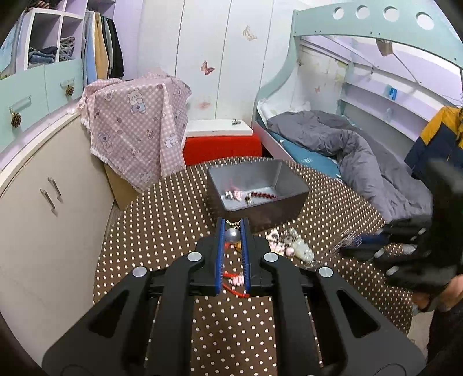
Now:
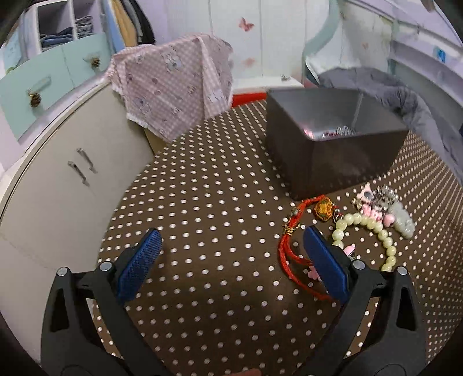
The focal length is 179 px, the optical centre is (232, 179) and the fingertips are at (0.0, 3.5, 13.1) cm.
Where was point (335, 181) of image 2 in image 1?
[253, 228]
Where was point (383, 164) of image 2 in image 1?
[294, 213]
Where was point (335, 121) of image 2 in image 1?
[260, 182]
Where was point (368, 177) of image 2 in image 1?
[279, 223]
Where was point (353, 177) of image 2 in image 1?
[266, 224]
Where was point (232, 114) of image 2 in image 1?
[183, 173]
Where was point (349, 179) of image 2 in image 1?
[262, 226]
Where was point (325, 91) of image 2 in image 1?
[250, 166]
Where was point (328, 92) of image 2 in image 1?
[253, 164]
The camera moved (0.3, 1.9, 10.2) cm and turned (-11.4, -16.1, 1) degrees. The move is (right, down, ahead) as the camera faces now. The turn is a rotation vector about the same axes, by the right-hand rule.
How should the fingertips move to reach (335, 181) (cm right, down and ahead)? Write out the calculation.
In image 1: (253, 228)
Lens distortion: too large to triangulate
Depth by eye ≈ 14.0 cm
Right of the camera ≈ 9.2 cm
Down from the camera ≈ 0.2 cm
Offset = (right, down, depth) - fingertips = (9.2, 0.2, 14.0) - (0.0, 3.5, 13.1) = (9.2, -3.3, 0.9) cm
Would the fingertips close on that exact spot? no
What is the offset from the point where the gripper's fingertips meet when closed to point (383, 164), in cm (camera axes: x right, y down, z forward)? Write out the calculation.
In image 1: (294, 213)
Lens distortion: too large to triangulate
Depth by eye ≈ 14.0 cm
Right of the camera ≈ 16.3 cm
Down from the camera ≈ -1.6 cm
Offset = (right, down, depth) - fingertips = (16.3, -1.6, 14.0) - (0.0, 3.5, 13.1) = (16.3, -5.1, 0.9) cm
Would the fingertips close on that exact spot? no
